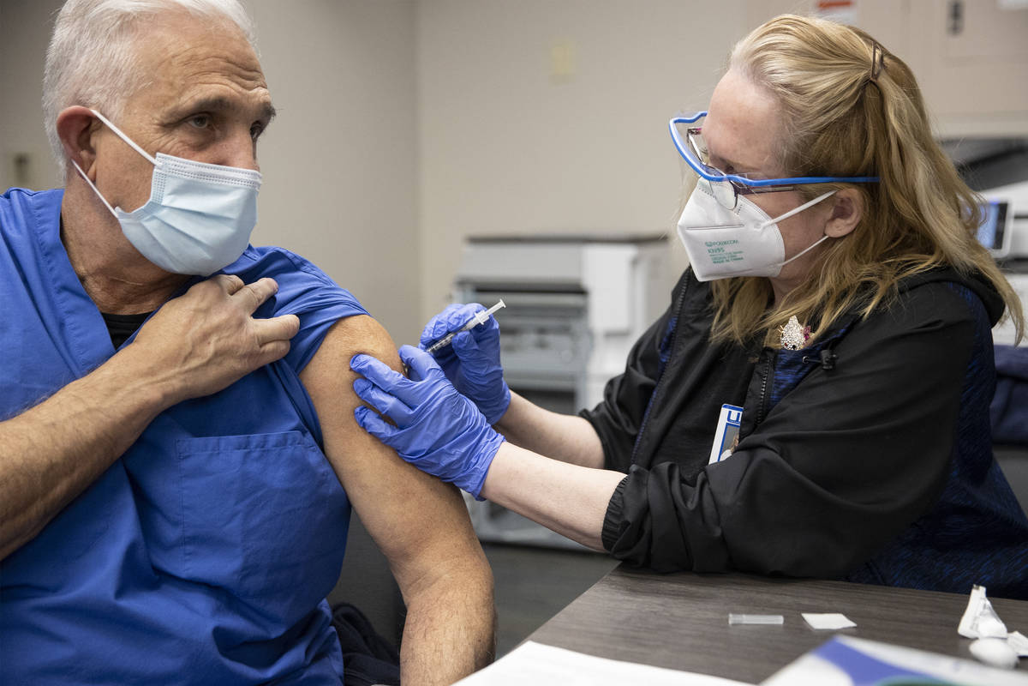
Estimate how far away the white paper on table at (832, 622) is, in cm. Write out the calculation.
Edge pixels: (805, 621), (853, 621)
True span: about 5.1 cm
Apparent span = 853 - 805 = 48 px
Focal length: about 890 px
Depth = focal length * true span / apparent span = 890 * 5.1 / 48 = 94.6 cm
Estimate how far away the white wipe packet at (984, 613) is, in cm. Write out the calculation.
Edge pixels: (979, 585), (979, 639)
True span: about 5.3 cm
Apparent span = 639 - 585 = 54 px
Depth = focal length * true span / apparent span = 890 * 5.3 / 54 = 87.4 cm
